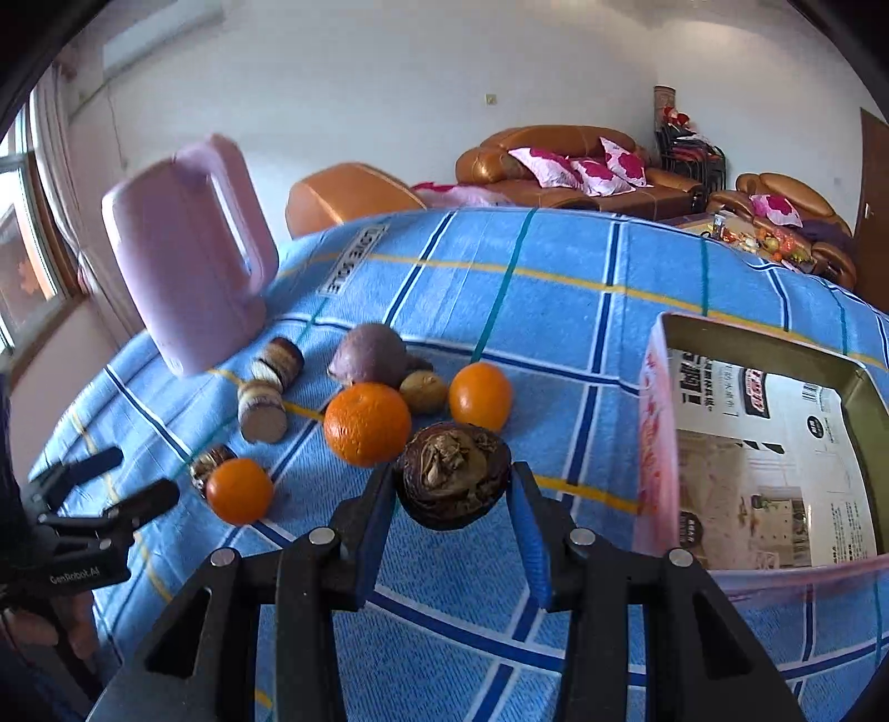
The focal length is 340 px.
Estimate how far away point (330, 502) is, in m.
0.162
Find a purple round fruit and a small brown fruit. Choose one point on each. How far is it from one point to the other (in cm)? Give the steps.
Purple round fruit: at (370, 356), depth ≈ 18.8 cm
Small brown fruit: at (424, 392), depth ≈ 19.1 cm
Offset across the image ≈ 3.6 cm
Depth offset = 19.1 - 18.8 = 0.3 cm
Distance = sqrt(offset across the image^2 + depth offset^2) = sqrt(3.6^2 + 0.3^2) = 3.6 cm
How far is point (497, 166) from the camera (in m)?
1.877
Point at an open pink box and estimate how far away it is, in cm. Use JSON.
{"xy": [656, 445], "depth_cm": 12.6}
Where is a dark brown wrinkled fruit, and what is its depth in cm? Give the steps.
Location: (454, 481)
Edge pixels: (442, 530), (460, 423)
Size in pixels = sqrt((460 - 442)^2 + (530 - 423)^2) = 109 px
Actual size ≈ 3.7 cm
Distance from the camera = focal length * actual size / size in pixels = 340 * 3.7 / 109 = 11.5 cm
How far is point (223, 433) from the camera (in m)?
0.208
